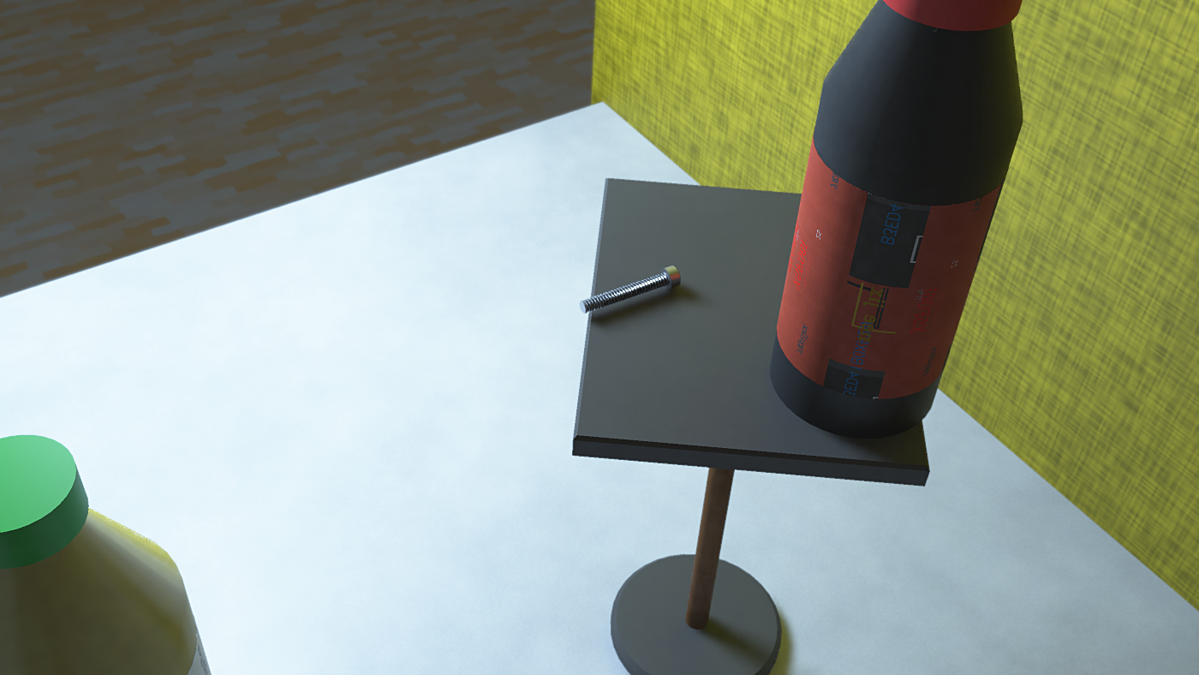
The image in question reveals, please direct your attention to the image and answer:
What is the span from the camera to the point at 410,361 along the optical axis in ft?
1.913

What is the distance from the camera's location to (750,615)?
1.573 feet

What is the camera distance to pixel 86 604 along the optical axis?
307 mm

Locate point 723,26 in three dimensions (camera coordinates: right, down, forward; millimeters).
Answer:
(61, -153, 625)

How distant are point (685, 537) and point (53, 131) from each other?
179.9 centimetres

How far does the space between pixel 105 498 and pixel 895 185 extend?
371mm

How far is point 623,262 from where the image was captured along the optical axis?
38.1cm

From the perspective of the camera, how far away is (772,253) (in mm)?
387

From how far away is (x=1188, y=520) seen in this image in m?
0.488

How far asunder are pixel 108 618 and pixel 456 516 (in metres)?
0.216

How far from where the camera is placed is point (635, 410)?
0.336 metres

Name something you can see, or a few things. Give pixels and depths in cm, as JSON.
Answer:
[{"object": "bolt", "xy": [633, 289], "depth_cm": 36.5}]

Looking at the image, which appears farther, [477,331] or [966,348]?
[477,331]

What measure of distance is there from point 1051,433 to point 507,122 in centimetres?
164.5

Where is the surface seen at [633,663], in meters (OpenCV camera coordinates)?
(0.012, 0.119, 0.463)

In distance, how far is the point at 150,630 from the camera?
321mm

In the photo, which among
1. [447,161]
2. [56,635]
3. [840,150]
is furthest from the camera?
[447,161]

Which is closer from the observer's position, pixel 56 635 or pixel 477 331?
pixel 56 635
